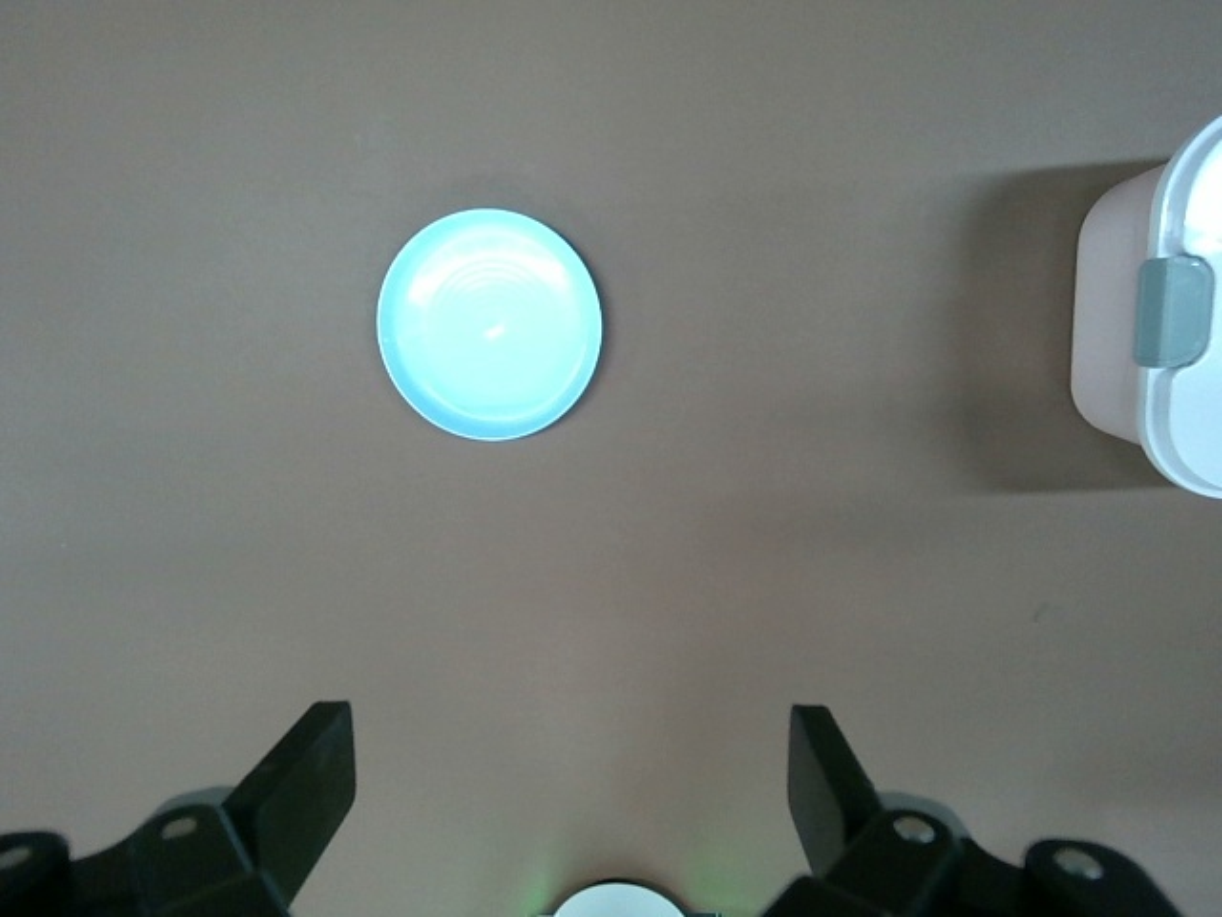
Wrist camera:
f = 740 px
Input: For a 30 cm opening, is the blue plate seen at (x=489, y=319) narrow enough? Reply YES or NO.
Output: YES.
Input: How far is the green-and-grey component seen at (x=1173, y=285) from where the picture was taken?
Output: Roughly 43.3 cm.
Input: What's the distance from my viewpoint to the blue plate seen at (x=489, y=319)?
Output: Roughly 60.7 cm.
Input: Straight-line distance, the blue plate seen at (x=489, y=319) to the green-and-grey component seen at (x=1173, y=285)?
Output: Roughly 46.7 cm.
